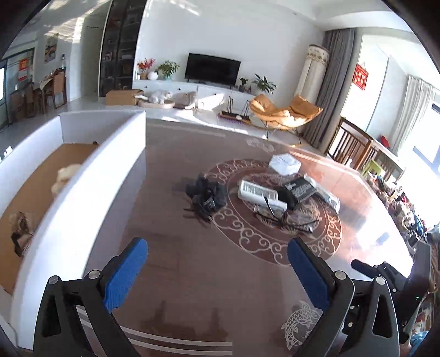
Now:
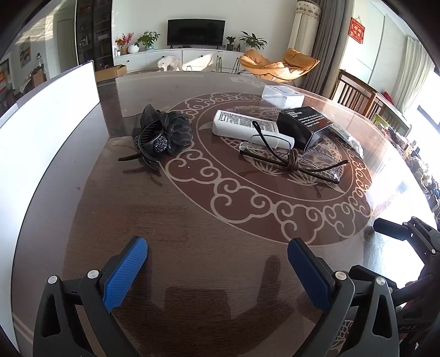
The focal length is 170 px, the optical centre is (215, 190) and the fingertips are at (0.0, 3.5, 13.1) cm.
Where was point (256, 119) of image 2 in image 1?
[265, 189]
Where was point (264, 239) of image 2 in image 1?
[265, 262]
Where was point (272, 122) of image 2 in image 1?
[275, 191]
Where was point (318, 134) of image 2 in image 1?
[304, 199]
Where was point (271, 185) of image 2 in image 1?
[270, 233]
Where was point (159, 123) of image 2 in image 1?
[211, 192]
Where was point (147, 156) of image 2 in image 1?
[205, 211]
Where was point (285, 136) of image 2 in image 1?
[281, 203]
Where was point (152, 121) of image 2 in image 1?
[206, 189]
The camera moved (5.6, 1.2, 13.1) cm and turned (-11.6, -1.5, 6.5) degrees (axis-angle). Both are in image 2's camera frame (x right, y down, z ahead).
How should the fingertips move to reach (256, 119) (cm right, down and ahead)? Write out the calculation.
In image 1: (265, 189)
Lens distortion: too large to triangulate
Estimated depth ≈ 21.7 cm
Right of the camera ≈ 5.7 cm
Down from the camera ≈ -9.9 cm
From the fingertips = (right, down, depth) − fingertips = (5.7, -9.9, 21.7) − (0.0, 3.5, 13.1) = (5.7, -13.4, 8.6) cm
Between the fingers? no
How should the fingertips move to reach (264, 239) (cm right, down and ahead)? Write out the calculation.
In image 1: (265, 262)
Lens distortion: too large to triangulate
Estimated depth ≈ 12.8 cm
Right of the camera ≈ 3.9 cm
Down from the camera ≈ 3.9 cm
From the fingertips = (right, down, depth) − fingertips = (3.9, 3.9, 12.8) − (0.0, 3.5, 13.1) = (3.9, 0.4, -0.3) cm
Between the fingers? maybe
